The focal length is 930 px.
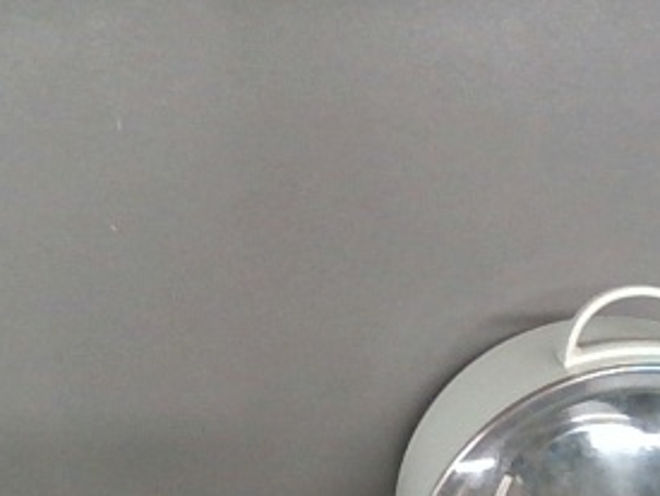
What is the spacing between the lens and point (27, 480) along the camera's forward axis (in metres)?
0.596

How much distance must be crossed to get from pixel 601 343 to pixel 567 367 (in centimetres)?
2.2

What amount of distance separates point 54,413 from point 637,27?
1.409 ft

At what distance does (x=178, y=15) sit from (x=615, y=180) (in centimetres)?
27.9

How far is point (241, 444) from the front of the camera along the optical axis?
23.16 inches

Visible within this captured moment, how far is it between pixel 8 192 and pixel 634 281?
388mm

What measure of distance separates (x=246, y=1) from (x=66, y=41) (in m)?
0.110

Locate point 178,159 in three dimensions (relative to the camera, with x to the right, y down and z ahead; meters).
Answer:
(-0.091, -0.052, 0.572)

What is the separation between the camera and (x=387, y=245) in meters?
0.572

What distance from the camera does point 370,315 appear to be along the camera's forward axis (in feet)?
1.892

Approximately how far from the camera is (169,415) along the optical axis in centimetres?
58.8

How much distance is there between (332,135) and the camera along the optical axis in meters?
0.567

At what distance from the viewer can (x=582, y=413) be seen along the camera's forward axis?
1.685ft

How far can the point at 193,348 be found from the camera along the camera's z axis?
58.3cm

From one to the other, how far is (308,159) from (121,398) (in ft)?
0.630

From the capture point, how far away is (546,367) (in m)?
0.475

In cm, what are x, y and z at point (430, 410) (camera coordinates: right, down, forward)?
(6.1, 9.9, 55.1)

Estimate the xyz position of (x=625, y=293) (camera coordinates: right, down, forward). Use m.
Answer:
(0.147, 0.023, 0.455)
